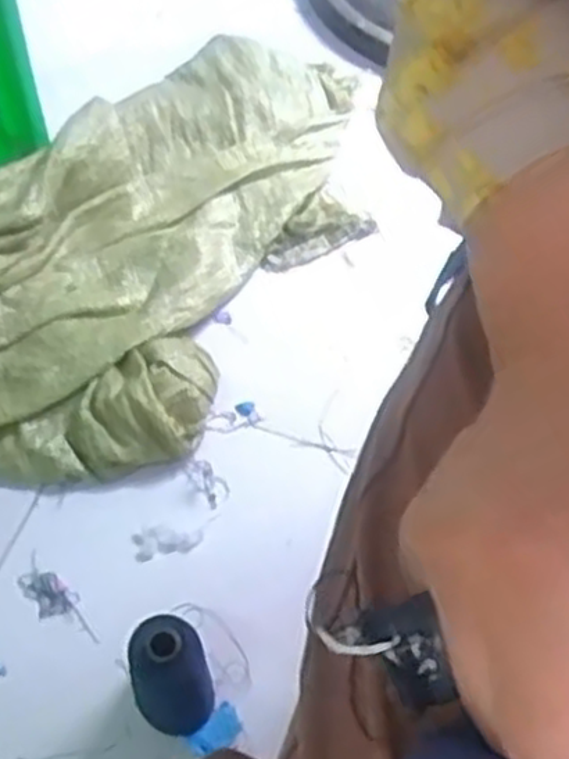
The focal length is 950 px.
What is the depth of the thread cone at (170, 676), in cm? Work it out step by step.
Edges: (154, 615), (186, 737)
Physical size ≈ 9.0 cm
Apparent size = √((186 - 154)² + (737 - 615)²) = 126 px
Distance = focal length × physical size / apparent size = 950 × 9.0 / 126 = 67.9 cm
